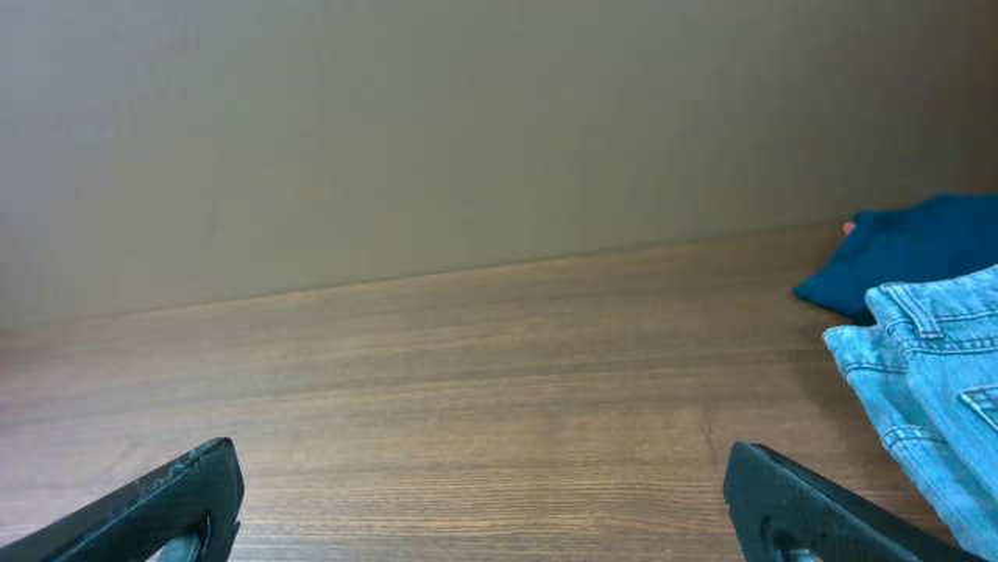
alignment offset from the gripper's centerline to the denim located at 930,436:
9.2 inches to the right, 4.6 inches down.
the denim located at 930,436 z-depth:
10.6 inches.
